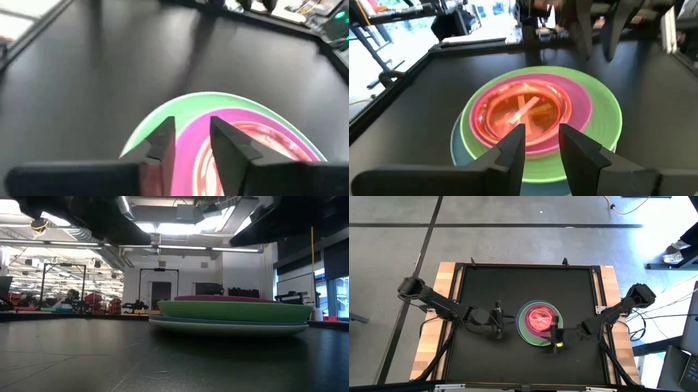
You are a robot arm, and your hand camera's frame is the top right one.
The forward offset of the purple plate at (580, 101) from the gripper's fingertips along the gripper's axis is 6.3 inches.
The left/right displacement of the small translucent pink-red plate at (523, 111) relative to the tool tip is 0.5 inches left.
The purple plate at (580, 101) lies to the gripper's right.
